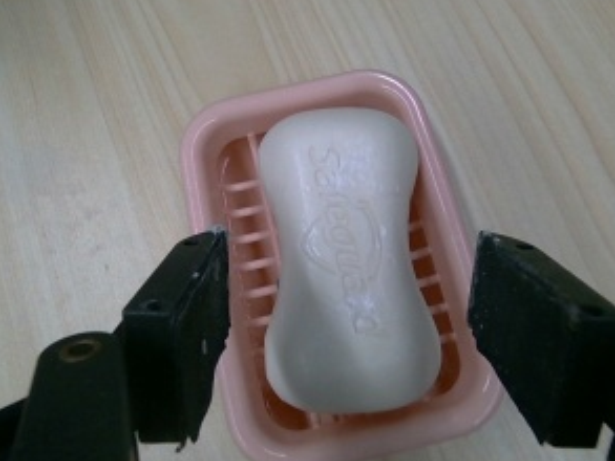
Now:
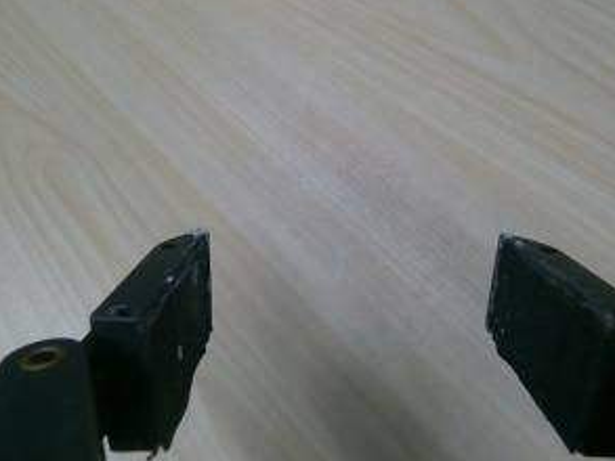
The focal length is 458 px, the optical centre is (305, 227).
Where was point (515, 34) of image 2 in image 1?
out of view
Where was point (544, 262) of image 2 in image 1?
on the gripper
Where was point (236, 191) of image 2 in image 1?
out of view
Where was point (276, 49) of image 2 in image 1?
out of view
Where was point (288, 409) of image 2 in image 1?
out of view
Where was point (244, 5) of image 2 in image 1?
out of view
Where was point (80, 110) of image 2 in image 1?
out of view
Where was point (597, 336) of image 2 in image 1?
on the gripper
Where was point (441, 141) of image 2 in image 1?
out of view
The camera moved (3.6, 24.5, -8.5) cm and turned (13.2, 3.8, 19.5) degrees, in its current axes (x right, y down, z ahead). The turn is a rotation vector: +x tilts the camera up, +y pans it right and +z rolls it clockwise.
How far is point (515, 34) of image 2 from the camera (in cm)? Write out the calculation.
In image 1: out of view, so can't triangulate
Depth ≈ 18.9 cm
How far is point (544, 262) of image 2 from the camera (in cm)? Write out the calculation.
In image 1: it moves with the camera, so can't triangulate
Depth ≈ 8.2 cm
